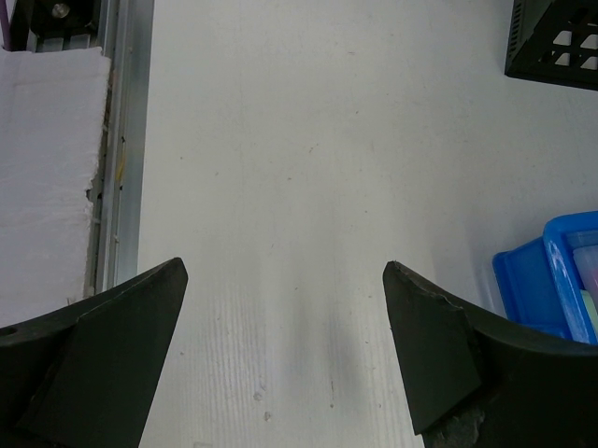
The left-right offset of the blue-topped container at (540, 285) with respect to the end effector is 0.159 meters to the right.
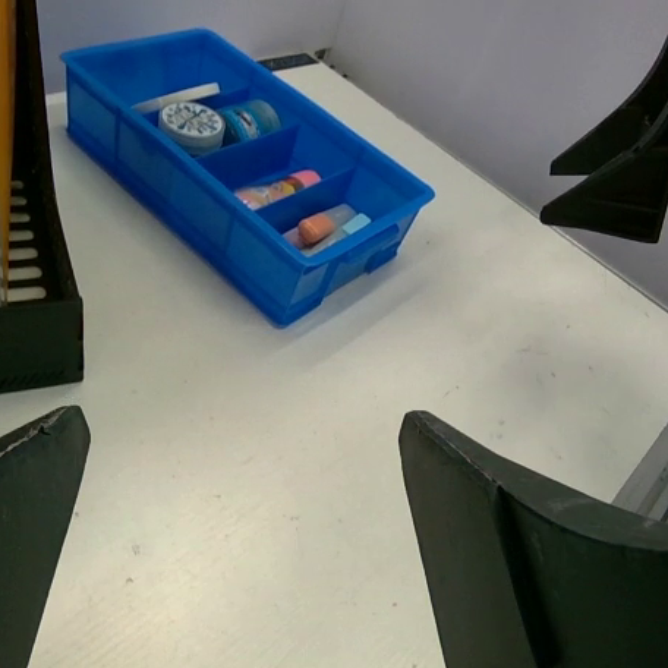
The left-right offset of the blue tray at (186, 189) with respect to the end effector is 0.064 meters to the left.
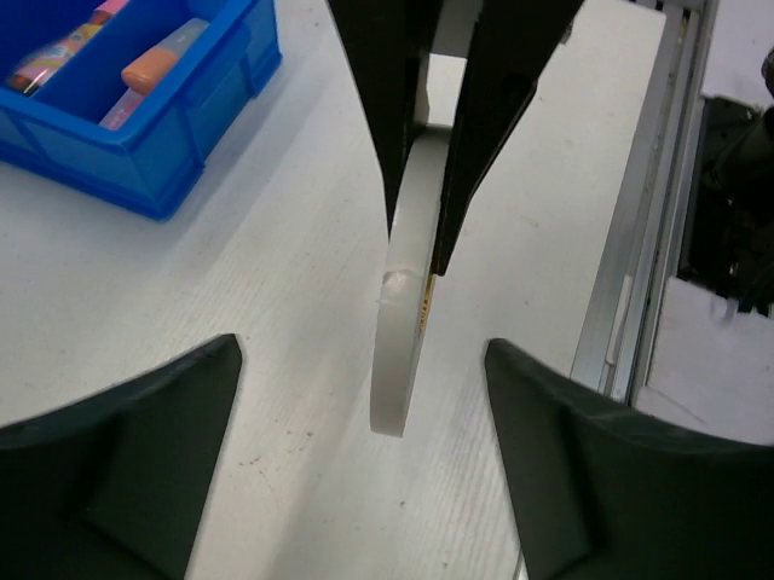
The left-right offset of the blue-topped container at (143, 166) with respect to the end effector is 0.137 meters to the left.
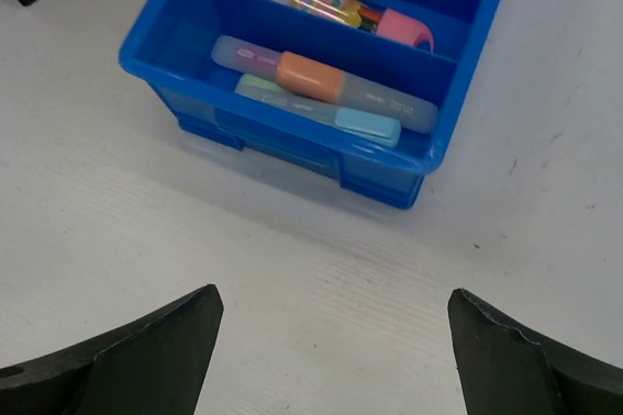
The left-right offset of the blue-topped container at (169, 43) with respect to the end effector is 0.112 meters to the left.
